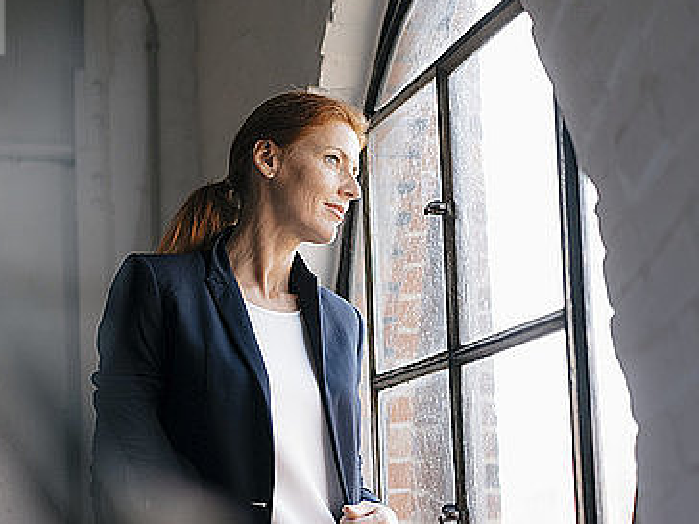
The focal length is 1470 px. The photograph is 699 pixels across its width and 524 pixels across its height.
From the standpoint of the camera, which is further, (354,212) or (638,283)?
(354,212)

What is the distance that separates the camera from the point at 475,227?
10.1 feet

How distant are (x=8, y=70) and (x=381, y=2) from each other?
1777 mm

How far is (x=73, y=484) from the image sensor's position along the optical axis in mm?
4684

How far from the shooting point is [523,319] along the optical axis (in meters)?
2.82

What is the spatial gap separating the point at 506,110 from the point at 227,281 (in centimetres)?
94

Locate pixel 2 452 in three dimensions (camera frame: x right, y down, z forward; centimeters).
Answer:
(-110, 61, 465)

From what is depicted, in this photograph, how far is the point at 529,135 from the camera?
2807mm

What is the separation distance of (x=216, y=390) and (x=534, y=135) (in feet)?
3.22

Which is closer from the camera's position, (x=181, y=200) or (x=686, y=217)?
(x=686, y=217)

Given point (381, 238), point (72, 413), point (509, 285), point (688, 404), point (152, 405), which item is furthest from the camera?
point (72, 413)

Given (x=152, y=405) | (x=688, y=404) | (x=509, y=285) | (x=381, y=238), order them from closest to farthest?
1. (x=688, y=404)
2. (x=152, y=405)
3. (x=509, y=285)
4. (x=381, y=238)

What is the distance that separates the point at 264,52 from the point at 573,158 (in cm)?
177

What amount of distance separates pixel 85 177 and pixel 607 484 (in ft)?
9.14

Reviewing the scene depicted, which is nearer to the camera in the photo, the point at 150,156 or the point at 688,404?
the point at 688,404

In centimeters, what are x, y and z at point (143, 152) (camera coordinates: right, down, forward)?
(-68, -36, 486)

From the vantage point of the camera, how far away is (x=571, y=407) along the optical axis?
8.29 feet

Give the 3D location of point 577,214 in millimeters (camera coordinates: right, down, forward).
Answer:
(393, -83, 2567)

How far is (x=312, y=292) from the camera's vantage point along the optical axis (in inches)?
88.9

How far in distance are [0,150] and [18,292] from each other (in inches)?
19.0

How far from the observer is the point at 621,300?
1.83 meters

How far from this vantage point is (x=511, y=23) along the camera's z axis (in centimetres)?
288

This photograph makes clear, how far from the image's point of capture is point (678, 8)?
1.64 m
